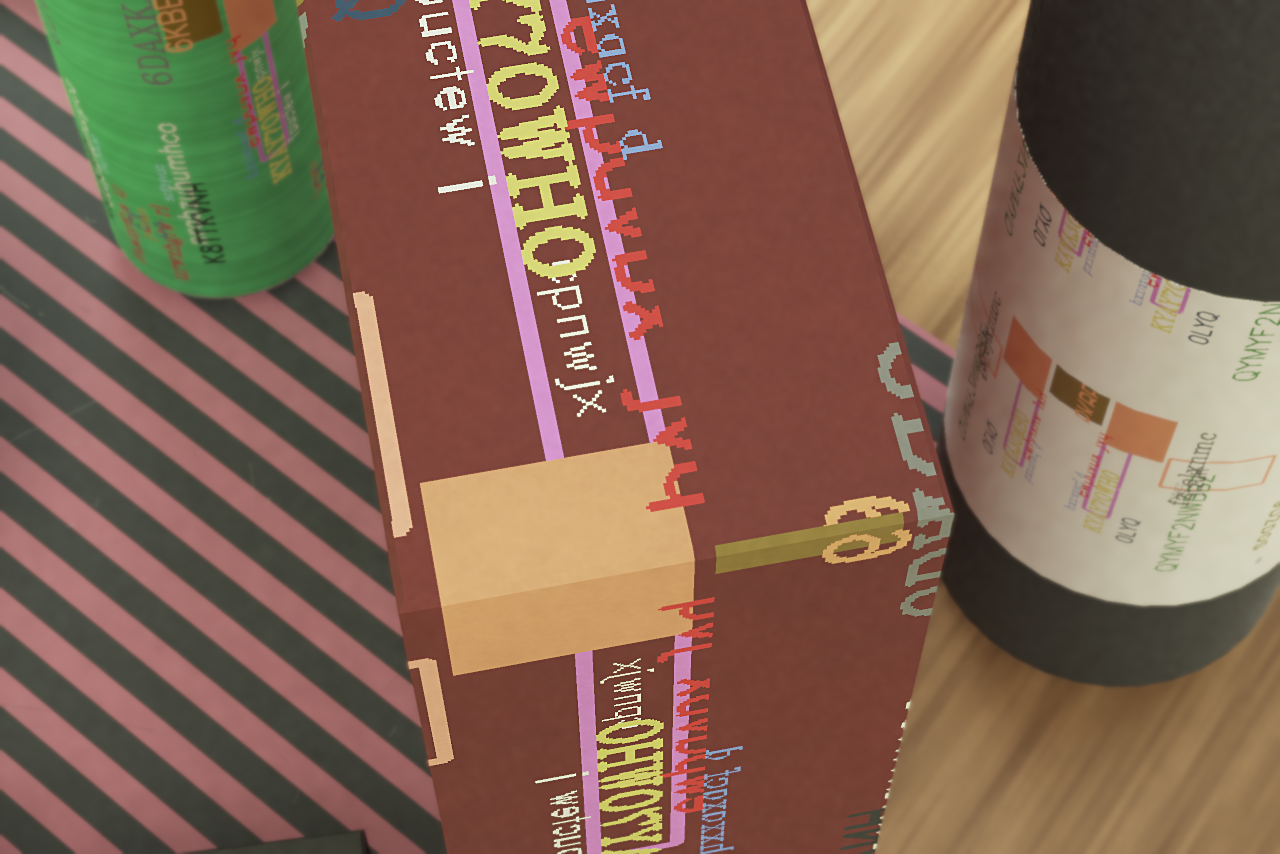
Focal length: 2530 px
does the spot at pixel 601,451 sit closer to the lens than the spot at pixel 173,536 does Answer: yes
what depth is the spot at pixel 817,479 at Answer: 23.6 centimetres
ok so the spot at pixel 1063,280 and the spot at pixel 969,272, which one is further away from the camera in this shot Answer: the spot at pixel 969,272
